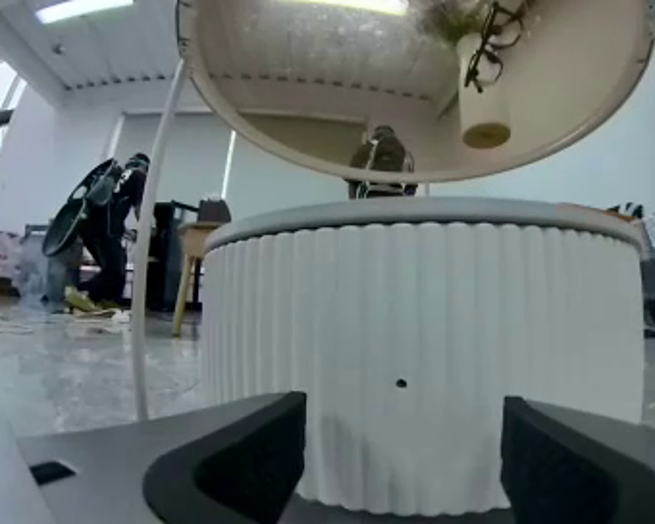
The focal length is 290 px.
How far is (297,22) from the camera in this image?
265mm

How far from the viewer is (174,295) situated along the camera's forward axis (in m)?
2.912

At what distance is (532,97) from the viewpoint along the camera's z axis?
1.042 ft

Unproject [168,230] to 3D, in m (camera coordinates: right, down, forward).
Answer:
(-1.599, -0.307, 2.863)

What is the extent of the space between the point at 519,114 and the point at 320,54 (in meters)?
0.316

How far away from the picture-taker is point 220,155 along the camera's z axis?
3.706 metres

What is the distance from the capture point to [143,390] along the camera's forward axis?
0.258m

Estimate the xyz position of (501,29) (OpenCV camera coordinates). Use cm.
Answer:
(18.0, -26.5, 23.3)

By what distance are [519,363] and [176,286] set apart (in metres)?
3.299

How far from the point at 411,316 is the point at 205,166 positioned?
4108 millimetres

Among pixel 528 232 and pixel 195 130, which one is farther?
pixel 195 130

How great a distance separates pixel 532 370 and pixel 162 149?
36.4 centimetres

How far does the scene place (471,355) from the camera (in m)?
0.120

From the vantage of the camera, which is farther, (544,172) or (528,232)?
(544,172)

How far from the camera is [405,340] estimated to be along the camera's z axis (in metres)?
0.130

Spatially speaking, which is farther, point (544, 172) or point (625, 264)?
point (544, 172)

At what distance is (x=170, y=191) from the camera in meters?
3.636

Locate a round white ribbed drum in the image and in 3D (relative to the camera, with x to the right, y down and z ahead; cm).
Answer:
[413, 345], at (3.9, 4.0, 12.9)
